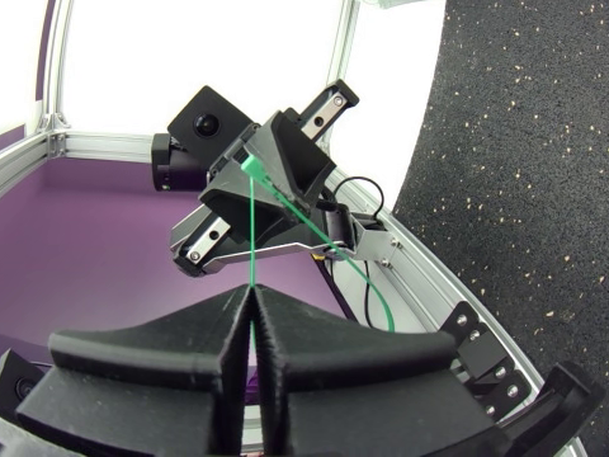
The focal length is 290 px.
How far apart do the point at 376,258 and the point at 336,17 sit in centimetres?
64.0

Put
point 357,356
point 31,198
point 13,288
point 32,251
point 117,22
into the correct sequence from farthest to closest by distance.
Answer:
point 31,198 → point 32,251 → point 13,288 → point 117,22 → point 357,356

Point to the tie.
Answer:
(250, 235)

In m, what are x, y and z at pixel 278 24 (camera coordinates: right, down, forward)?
(-0.046, -0.522, 0.607)

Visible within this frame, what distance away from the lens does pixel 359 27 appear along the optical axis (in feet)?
1.988

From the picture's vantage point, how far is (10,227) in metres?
1.359

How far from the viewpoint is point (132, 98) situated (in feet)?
1.900

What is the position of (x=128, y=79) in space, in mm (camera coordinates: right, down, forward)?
(-426, -375, 551)

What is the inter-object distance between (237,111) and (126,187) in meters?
3.097

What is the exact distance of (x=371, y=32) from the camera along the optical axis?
1.849 feet

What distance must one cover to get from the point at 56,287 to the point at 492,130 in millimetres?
1975

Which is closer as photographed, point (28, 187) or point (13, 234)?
point (13, 234)

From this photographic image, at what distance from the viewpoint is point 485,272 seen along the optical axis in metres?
0.317

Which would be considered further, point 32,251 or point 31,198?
point 31,198

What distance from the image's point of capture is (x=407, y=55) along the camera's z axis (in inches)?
18.16

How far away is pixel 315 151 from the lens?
16.5cm

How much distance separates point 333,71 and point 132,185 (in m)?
2.752

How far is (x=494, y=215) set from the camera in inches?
12.22
